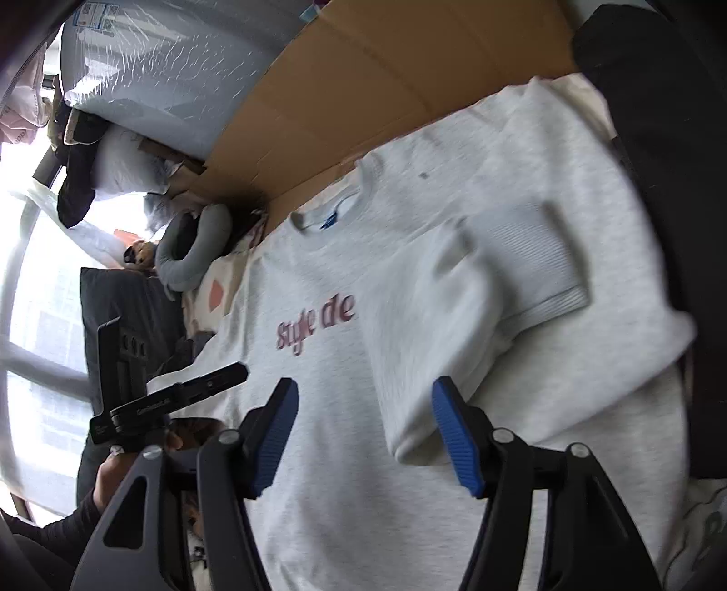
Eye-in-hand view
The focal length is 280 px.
[request] Give the depth of the grey neck pillow at [191, 254] relative to the camera.
[reply] I'd say 62.3 centimetres.
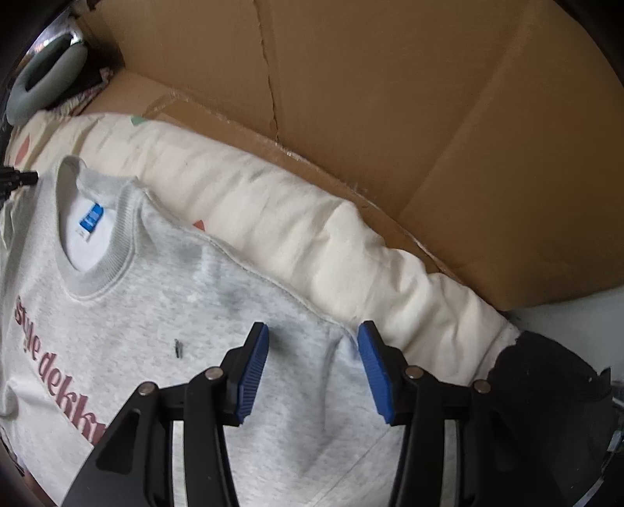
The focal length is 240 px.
[request] Give the depth of the sweatshirt at [195, 332] relative to the camera.
[reply] I'd say 12.0 centimetres.
